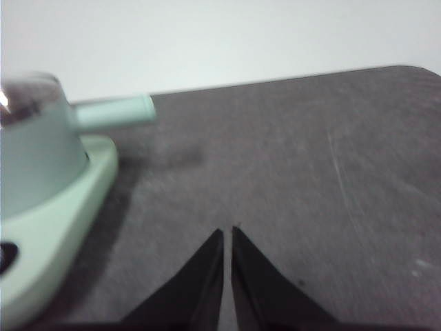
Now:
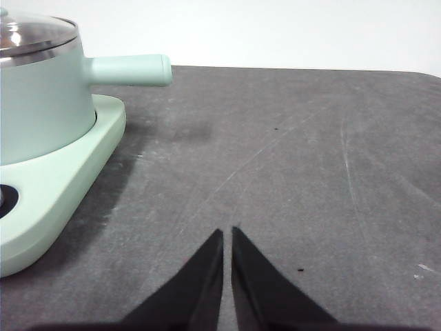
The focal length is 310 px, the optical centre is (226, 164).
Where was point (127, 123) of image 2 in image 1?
[121, 158]
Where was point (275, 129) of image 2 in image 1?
[265, 143]
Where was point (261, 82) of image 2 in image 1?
[246, 98]
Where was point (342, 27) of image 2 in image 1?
[317, 33]
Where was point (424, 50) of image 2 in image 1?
[400, 43]
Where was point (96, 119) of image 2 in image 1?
[87, 161]
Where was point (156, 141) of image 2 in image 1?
[150, 172]
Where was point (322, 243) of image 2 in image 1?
[320, 252]
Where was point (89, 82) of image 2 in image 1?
[77, 131]
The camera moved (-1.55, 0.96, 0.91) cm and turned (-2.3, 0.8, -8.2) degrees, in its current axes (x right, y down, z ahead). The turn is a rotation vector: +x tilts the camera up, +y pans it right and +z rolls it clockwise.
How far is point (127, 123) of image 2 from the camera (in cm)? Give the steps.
In image 1: (121, 158)
Lens distortion: small
With the camera's turn undone = (121, 158) rotated by (2.3, -0.8, 8.2) degrees = (119, 130)
Parallax in x = 119 − 127 = -8 px, too small to triangulate
Estimated depth ≈ 45.1 cm
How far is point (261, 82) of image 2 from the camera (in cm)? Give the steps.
In image 1: (246, 98)
Lens distortion: small
With the camera's turn undone = (246, 98) rotated by (2.3, -0.8, 8.2) degrees = (252, 88)
Parallax in x = 252 − 261 = -9 px, too small to triangulate
Estimated depth ≈ 61.4 cm
